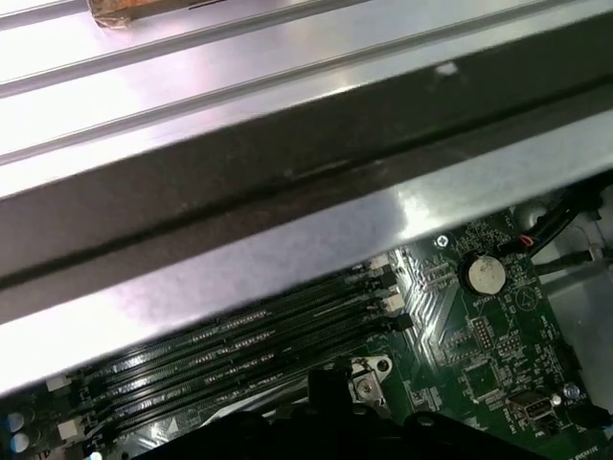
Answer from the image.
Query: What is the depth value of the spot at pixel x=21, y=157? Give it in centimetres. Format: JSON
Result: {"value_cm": 20.5}
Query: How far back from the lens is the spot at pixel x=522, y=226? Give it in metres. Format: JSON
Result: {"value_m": 0.220}
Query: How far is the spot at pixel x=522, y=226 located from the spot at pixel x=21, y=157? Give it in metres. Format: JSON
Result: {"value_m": 0.285}
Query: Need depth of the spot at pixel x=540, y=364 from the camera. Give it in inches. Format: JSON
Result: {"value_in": 7.7}
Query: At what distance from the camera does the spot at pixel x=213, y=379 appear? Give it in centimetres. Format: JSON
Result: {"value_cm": 18.0}
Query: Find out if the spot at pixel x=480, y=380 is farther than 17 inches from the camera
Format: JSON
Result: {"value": false}
